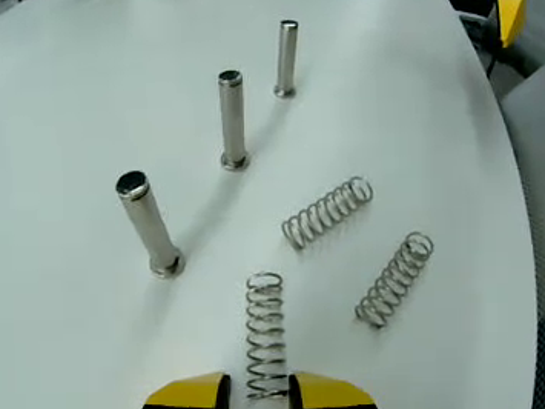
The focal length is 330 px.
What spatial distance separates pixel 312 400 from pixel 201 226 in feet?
0.339

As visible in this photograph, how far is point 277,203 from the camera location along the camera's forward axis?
173 millimetres

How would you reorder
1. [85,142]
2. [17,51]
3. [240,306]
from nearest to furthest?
1. [240,306]
2. [85,142]
3. [17,51]

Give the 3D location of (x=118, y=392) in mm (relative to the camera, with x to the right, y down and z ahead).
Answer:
(-64, 78, 109)

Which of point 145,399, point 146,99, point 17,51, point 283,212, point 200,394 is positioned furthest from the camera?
point 17,51

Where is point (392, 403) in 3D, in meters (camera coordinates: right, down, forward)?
(0.052, 0.082, 0.112)

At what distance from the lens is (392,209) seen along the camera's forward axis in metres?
0.175

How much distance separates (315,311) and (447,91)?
0.829 feet

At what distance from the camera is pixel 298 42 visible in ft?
0.984

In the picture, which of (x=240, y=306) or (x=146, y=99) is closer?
(x=240, y=306)

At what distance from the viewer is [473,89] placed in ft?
0.921

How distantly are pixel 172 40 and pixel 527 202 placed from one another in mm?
367

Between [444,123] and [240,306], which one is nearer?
[240,306]

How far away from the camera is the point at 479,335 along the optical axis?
0.427ft

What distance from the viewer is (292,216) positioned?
0.167 meters

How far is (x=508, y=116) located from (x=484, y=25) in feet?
4.517

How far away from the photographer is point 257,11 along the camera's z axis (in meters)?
0.360

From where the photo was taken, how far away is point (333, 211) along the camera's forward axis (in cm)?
16.7

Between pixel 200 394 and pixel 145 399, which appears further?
pixel 145 399

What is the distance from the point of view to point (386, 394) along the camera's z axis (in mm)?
115

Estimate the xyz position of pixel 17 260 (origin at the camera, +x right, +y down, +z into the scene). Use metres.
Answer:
(-0.145, 0.028, 0.142)

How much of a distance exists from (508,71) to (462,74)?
1298mm

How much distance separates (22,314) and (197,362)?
98 mm
